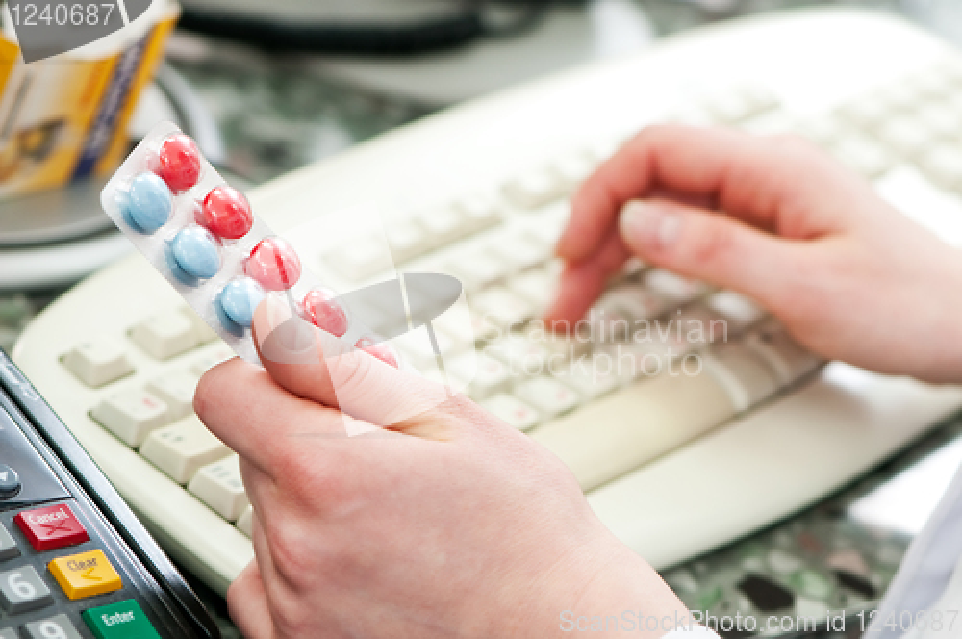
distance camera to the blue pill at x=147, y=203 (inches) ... 12.0
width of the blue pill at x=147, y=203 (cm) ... 1.2
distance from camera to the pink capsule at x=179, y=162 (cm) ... 31.2
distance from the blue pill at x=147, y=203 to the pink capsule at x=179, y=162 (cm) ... 1.2
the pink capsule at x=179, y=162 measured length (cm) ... 1.2
